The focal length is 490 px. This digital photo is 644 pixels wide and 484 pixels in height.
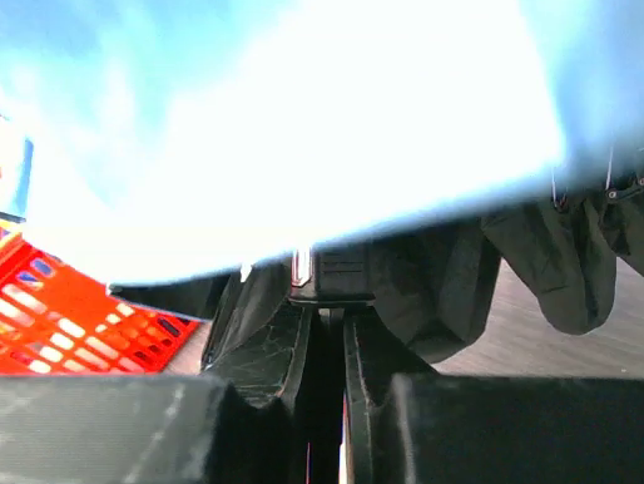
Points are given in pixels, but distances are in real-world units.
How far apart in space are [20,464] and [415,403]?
0.027m

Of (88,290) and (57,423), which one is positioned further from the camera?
(88,290)

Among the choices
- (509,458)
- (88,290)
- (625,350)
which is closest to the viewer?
(509,458)

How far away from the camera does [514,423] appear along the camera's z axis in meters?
0.032

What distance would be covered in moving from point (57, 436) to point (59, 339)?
1.719 feet

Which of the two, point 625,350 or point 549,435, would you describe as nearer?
point 549,435

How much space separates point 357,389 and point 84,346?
50.6cm

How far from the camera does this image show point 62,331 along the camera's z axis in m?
0.488

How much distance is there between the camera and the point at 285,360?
0.087 meters

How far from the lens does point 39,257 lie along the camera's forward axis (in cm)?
45.4

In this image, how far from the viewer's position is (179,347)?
0.596 meters

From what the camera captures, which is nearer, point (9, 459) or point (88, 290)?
point (9, 459)

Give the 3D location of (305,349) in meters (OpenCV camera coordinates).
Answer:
(-0.003, 0.020, 0.093)

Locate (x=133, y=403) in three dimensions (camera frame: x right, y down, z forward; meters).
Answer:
(-0.013, 0.011, 0.033)

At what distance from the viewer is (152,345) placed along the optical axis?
1.877 ft

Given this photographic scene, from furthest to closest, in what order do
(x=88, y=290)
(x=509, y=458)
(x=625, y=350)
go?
1. (x=88, y=290)
2. (x=625, y=350)
3. (x=509, y=458)

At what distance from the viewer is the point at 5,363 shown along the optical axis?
1.507ft

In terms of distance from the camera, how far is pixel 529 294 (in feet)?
1.435

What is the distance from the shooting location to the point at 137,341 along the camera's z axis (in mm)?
553

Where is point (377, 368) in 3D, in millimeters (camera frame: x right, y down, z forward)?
(10, 21, 83)

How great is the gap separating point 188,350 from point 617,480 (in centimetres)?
60.0

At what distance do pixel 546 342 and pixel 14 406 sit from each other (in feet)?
1.400

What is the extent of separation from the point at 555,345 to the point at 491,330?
0.054 meters
